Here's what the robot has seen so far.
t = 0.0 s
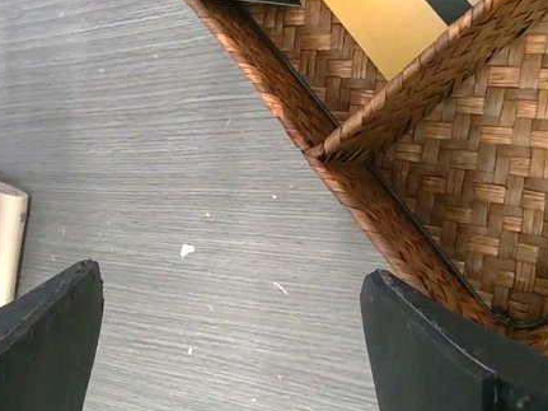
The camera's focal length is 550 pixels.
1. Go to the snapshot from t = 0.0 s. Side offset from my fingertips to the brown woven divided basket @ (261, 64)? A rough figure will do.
right: 11 millimetres
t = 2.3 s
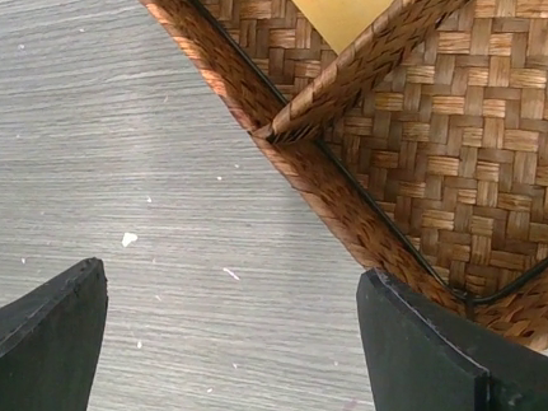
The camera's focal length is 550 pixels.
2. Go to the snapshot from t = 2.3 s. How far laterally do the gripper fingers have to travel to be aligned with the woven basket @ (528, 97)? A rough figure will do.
right: 121 millimetres
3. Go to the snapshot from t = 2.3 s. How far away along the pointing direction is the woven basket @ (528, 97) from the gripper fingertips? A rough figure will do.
approximately 99 millimetres
